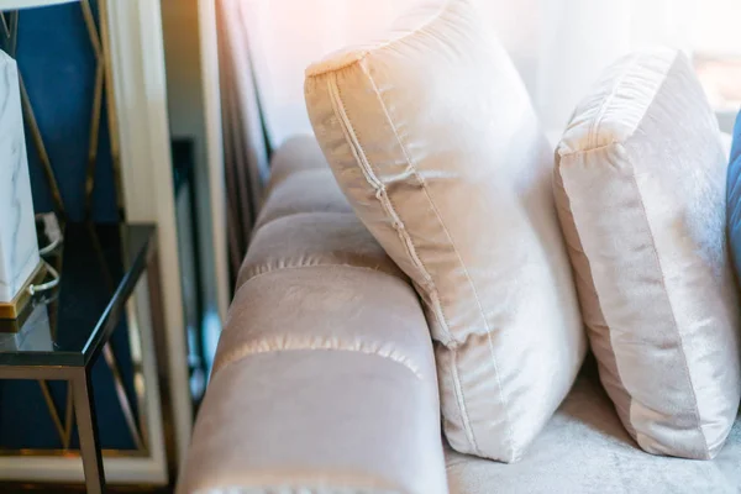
> Calculate the distance from the decorative throw pillow at [655, 253] to the surface at [350, 103]. Spell it out.
thirty-seven centimetres
> Calculate the distance from the surface at [503, 164] to the surface at [380, 324]. Spell it out.
twenty-three centimetres
> Tell me the distance from the viewpoint to the decorative throw pillow at [655, 253]. Spell it out.
one hundred thirty-eight centimetres
> Under 300 centimetres from the camera, the surface at [350, 103]? True or false?
true
